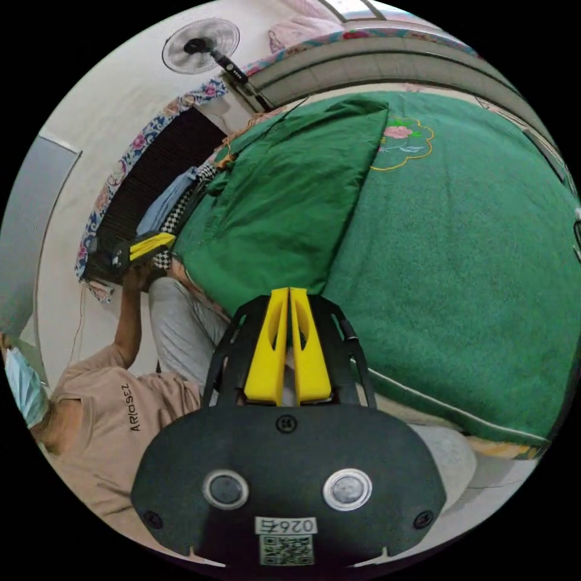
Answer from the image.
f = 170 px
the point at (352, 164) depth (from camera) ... 8.8 in
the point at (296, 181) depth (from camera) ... 10.7 in
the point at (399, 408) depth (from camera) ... 5.6 in
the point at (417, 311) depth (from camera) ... 6.0 in
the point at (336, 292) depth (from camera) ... 8.4 in
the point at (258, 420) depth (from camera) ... 1.7 in
